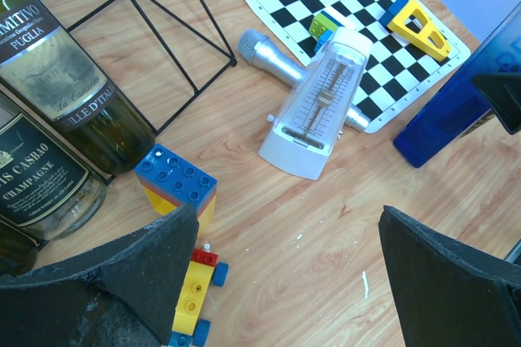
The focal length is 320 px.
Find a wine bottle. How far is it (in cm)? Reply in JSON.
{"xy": [29, 52], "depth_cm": 26.5}
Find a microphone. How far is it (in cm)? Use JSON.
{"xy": [257, 48], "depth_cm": 46.7}
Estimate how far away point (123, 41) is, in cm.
46.4
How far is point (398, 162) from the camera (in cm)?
50.2
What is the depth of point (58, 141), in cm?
30.9
